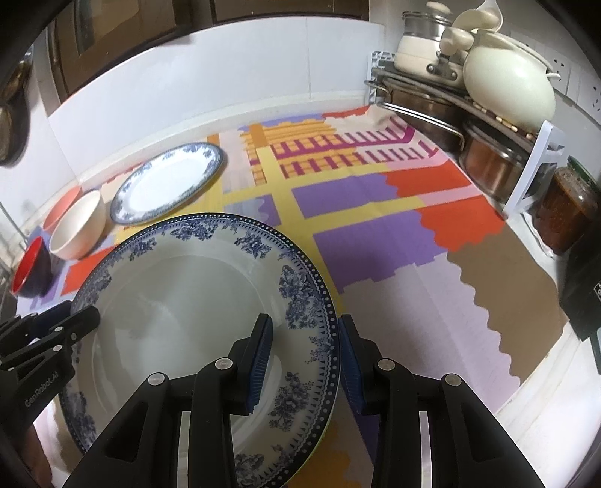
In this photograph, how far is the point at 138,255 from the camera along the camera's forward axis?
16.0cm

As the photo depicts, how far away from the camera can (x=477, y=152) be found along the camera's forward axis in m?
0.26

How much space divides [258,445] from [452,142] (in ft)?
1.53

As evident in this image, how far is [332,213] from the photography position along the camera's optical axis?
0.25 meters

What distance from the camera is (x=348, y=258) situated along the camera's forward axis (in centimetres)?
21.4

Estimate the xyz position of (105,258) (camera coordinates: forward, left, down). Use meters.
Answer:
(0.149, 0.176, 0.000)

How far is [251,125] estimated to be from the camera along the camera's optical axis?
0.40m

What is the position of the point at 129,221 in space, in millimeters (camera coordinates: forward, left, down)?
(255, 245, -52)

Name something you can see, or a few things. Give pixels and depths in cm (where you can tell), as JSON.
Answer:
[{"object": "large blue-patterned plate", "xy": [195, 300], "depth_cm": 15.8}, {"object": "smaller blue-rimmed plate", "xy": [169, 184], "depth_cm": 31.3}, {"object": "jar", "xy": [567, 210]}, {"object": "cream kettle", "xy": [506, 82]}]

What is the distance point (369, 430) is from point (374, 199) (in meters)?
0.24

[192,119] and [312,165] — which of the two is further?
[192,119]

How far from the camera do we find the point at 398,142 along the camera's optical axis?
1.184ft

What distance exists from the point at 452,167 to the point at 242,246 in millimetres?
351

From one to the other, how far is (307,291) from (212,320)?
7.4 centimetres

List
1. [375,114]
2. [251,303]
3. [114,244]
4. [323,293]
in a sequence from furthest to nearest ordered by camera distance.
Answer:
[375,114]
[114,244]
[251,303]
[323,293]

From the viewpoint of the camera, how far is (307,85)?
0.38m

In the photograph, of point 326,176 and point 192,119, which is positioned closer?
point 326,176

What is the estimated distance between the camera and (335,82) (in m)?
0.39
